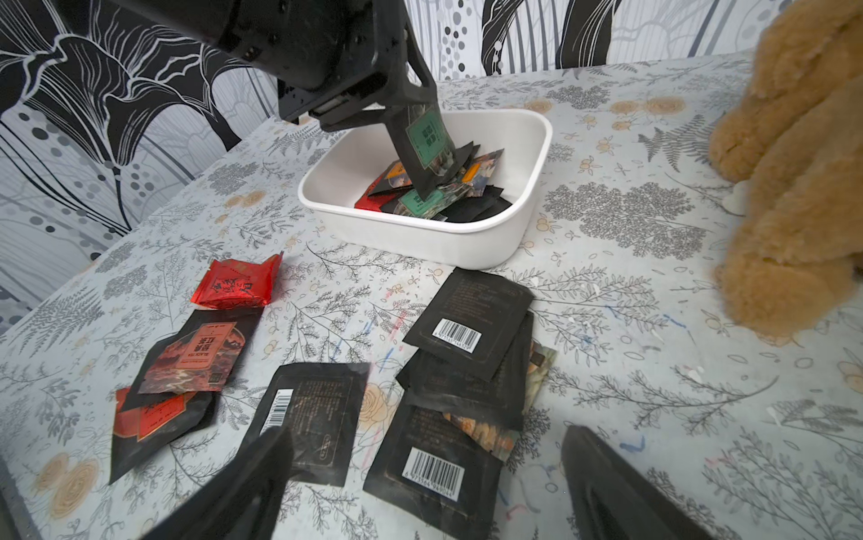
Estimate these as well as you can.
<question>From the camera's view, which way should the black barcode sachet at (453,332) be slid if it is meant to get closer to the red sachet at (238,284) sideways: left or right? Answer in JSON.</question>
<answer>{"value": "left"}</answer>
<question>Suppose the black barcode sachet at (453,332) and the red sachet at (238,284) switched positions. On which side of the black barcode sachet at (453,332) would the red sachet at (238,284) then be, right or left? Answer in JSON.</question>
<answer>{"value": "right"}</answer>
